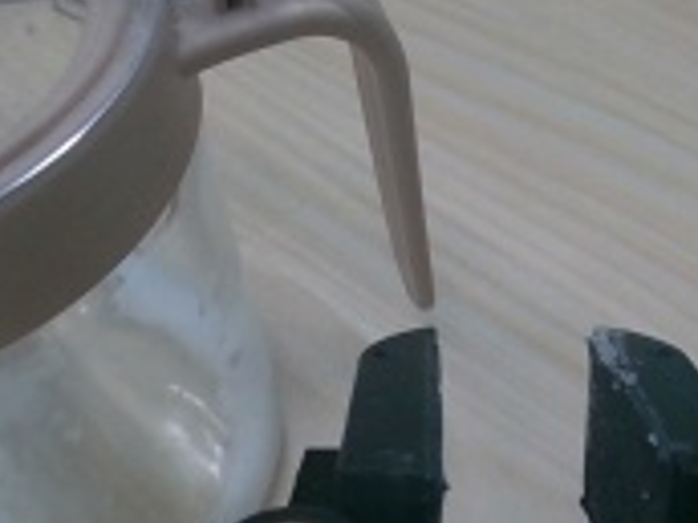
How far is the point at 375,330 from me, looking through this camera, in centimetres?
18.8 cm
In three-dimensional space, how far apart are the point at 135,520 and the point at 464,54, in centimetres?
15.7 cm
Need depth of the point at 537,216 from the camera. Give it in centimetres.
20.6 cm
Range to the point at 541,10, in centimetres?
26.2 cm
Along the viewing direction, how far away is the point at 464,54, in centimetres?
25.1 cm
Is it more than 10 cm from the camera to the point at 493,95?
Yes
